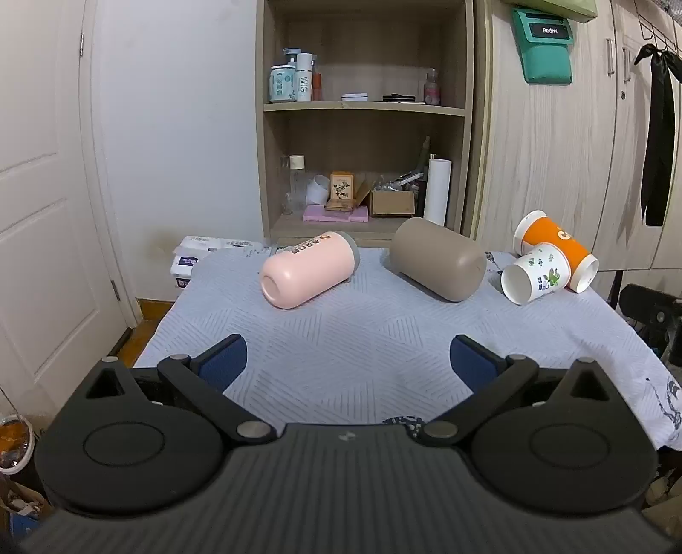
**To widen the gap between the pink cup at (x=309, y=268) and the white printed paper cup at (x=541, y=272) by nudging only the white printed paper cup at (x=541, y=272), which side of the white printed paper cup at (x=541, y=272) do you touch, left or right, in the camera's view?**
left

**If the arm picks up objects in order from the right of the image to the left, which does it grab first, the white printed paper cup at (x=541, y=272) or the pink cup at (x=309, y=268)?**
the white printed paper cup

